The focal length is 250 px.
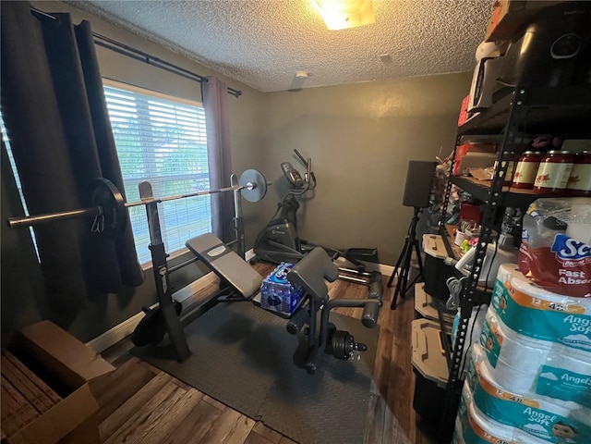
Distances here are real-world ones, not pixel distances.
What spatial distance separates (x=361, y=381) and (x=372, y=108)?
257 cm

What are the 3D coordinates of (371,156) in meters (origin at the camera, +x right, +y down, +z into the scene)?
(0.88, -0.75, 2.84)

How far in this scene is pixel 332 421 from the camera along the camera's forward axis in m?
1.33

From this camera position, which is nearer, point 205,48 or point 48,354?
point 48,354

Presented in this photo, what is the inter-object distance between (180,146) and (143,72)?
618mm

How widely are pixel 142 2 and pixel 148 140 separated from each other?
0.91 metres

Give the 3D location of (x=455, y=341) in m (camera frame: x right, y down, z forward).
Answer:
(0.70, 0.52, 1.08)

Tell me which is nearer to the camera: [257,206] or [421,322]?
[421,322]

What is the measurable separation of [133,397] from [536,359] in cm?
194

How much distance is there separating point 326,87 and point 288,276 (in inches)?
94.5

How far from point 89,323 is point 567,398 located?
2481 mm

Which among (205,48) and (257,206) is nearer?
(205,48)

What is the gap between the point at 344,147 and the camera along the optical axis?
294 cm

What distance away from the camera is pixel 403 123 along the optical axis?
2633 millimetres

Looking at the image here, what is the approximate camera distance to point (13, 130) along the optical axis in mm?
1229

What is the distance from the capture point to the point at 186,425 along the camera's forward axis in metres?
1.31

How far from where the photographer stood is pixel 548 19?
0.72 meters

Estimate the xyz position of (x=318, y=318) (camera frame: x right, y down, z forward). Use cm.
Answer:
(19, 82, 209)

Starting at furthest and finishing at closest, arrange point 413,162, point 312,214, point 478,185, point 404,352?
point 312,214 → point 413,162 → point 404,352 → point 478,185

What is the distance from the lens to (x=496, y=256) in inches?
40.9

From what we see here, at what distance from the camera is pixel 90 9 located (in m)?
1.52

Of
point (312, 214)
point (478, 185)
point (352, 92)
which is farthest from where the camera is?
point (312, 214)

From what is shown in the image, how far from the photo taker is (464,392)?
1.04 meters
